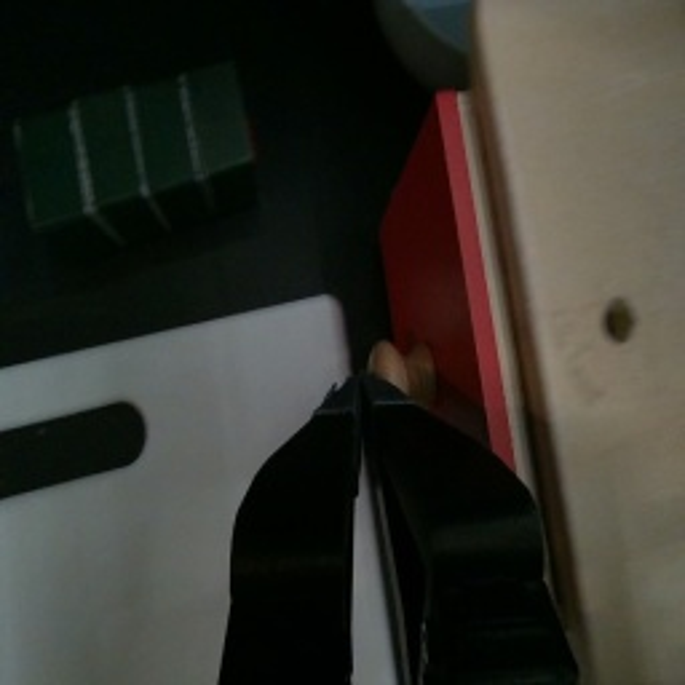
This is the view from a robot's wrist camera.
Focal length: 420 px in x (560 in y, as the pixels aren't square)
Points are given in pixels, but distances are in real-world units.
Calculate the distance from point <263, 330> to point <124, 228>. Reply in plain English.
~7.4 cm
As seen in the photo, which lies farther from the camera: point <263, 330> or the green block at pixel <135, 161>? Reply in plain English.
Point <263, 330>, by depth.
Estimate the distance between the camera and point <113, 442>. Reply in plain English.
19.9 cm, roughly.
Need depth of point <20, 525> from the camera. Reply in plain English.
Roughly 19.1 cm from the viewpoint.
